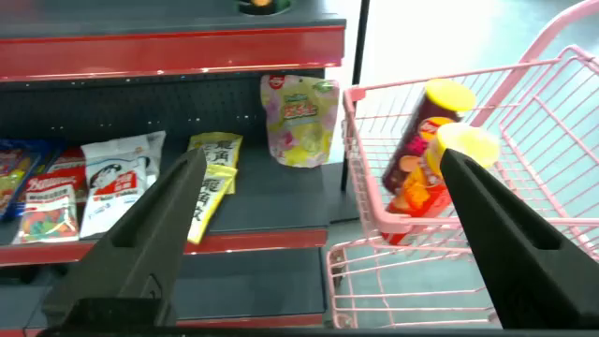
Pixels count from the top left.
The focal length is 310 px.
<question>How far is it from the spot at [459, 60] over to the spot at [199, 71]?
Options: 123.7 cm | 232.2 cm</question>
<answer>232.2 cm</answer>
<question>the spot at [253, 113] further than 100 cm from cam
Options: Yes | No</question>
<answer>No</answer>
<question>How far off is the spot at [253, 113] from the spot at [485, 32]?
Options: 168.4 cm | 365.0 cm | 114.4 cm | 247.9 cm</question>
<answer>247.9 cm</answer>
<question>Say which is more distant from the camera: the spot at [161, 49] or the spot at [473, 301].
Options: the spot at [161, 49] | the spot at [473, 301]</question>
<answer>the spot at [473, 301]</answer>
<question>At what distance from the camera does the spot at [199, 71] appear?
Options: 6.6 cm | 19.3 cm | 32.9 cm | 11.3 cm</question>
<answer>32.9 cm</answer>
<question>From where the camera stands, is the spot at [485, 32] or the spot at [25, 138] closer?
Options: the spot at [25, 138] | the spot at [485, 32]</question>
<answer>the spot at [25, 138]</answer>
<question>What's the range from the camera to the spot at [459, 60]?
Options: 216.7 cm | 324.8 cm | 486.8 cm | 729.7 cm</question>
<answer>216.7 cm</answer>
